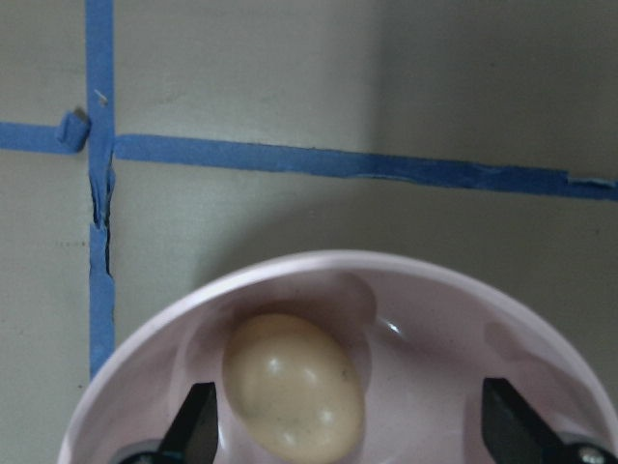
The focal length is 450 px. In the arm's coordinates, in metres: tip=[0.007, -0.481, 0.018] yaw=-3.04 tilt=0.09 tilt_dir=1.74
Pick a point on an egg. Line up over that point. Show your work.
Egg: at (293, 386)
Spot straight below the gripper: (346, 394)
Error right in the image ≈ -0.018 m
Error up in the image ≈ 0.007 m
Image right, in the arm's axes = (cos(yaw), sin(yaw)) = (cos(-3.04), sin(-3.04)) = (-0.995, -0.101)
Image up, in the arm's axes = (-sin(yaw), cos(yaw)) = (0.101, -0.995)
Move = error right × image right + error up × image up = -0.018 × (-0.995, -0.101) + 0.007 × (0.101, -0.995) = (0.019, -0.005) m
Goal = tip + move = (0.007, -0.481) + (0.019, -0.005) = (0.026, -0.486) m
Distance to move = √(0.019² + (-0.005)²) = 0.01965 m
Already lined up (within 0.02 m)? 0.01965 < 0.02, so yes
